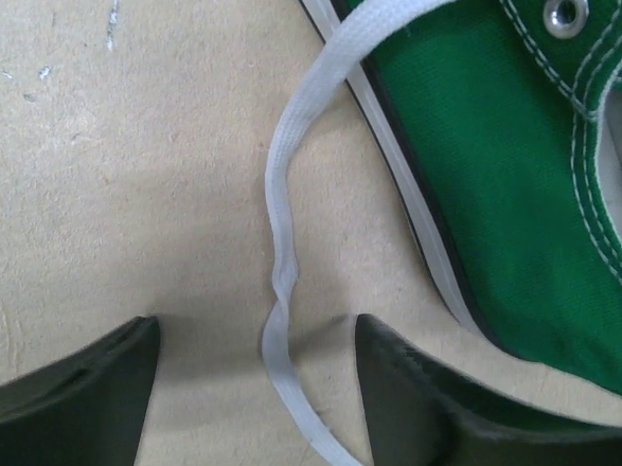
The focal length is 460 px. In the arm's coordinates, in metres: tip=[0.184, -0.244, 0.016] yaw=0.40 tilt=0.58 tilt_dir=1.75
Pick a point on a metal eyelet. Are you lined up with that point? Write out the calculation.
Metal eyelet: pixel (567, 11)
Spot straight below the gripper: (253, 316)
Offset right in the picture ≈ 0.063 m
Offset up in the picture ≈ 0.086 m
Picture right, in the arm's axes = (cos(yaw), sin(yaw)) = (cos(0.40), sin(0.40)) = (0.921, 0.389)
Picture up, in the arm's axes = (-sin(yaw), cos(yaw)) = (-0.389, 0.921)
Move = offset right × picture right + offset up × picture up = 0.063 × (0.921, 0.389) + 0.086 × (-0.389, 0.921) = (0.025, 0.104) m
Target = tip + move = (0.184, -0.244) + (0.025, 0.104) = (0.209, -0.140) m
Distance to move = √(0.025² + 0.104²) = 0.107 m
Lined up (within 0.02 m)? 0.107 ≥ 0.02, so no
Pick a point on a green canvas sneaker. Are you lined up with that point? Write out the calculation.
Green canvas sneaker: pixel (538, 93)
Spot straight below the gripper: (253, 316)
Offset right in the picture ≈ 0.063 m
Offset up in the picture ≈ 0.070 m
Picture right, in the arm's axes = (cos(yaw), sin(yaw)) = (cos(0.40), sin(0.40)) = (0.921, 0.389)
Picture up, in the arm's axes = (-sin(yaw), cos(yaw)) = (-0.389, 0.921)
Move = offset right × picture right + offset up × picture up = 0.063 × (0.921, 0.389) + 0.070 × (-0.389, 0.921) = (0.031, 0.089) m
Target = tip + move = (0.184, -0.244) + (0.031, 0.089) = (0.215, -0.155) m
Distance to move = √(0.031² + 0.089²) = 0.094 m
Lined up (within 0.02 m)? 0.094 ≥ 0.02, so no
